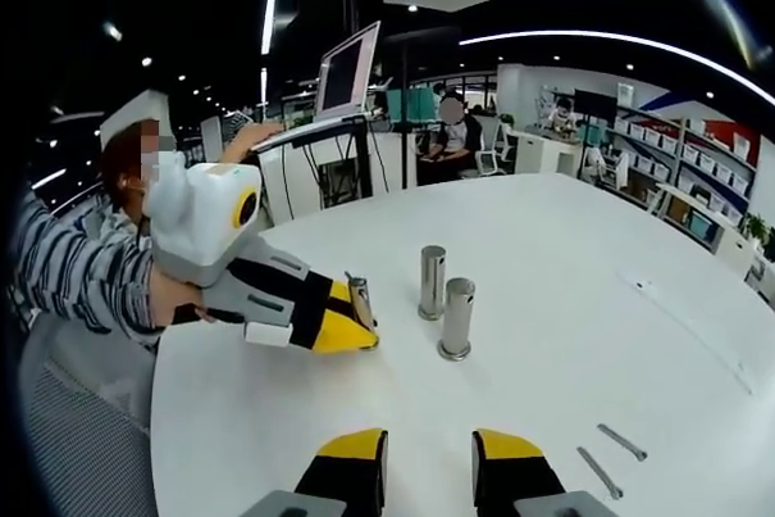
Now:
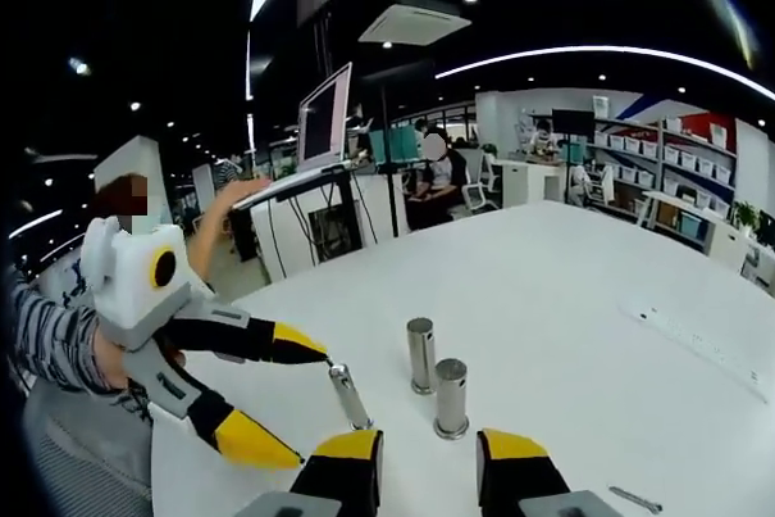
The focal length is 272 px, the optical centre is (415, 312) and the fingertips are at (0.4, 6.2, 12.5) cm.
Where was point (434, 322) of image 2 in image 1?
[447, 250]
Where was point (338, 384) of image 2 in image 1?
[356, 293]
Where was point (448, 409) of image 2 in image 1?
[453, 331]
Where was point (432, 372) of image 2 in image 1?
[441, 294]
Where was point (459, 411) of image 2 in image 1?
[463, 333]
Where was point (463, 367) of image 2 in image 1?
[471, 286]
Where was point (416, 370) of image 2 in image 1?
[425, 297]
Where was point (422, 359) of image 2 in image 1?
[431, 285]
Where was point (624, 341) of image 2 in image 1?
[619, 304]
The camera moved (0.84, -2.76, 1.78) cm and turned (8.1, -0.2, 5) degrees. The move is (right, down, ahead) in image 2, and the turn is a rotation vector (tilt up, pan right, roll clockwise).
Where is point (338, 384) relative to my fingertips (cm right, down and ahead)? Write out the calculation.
Match in image 1: (356, 293)
Lens distortion: too large to triangulate
Depth by eye: about 16.2 cm
Right of the camera: about -4.8 cm
Down from the camera: about 4.5 cm
Offset = (right, down, depth) - fingertips = (-4.8, 4.5, 16.2) - (0.4, 6.2, 12.5) = (-5.2, -1.7, 3.7) cm
Is that point where the fingertips would close? no
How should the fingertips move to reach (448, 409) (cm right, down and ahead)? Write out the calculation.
Match in image 1: (453, 331)
Lens distortion: too large to triangulate
Depth by eye: about 16.5 cm
Right of the camera: about 2.2 cm
Down from the camera: about 6.2 cm
Offset = (right, down, depth) - fingertips = (2.2, 6.2, 16.5) - (0.4, 6.2, 12.5) = (1.8, 0.0, 4.0) cm
Is that point where the fingertips would close? no
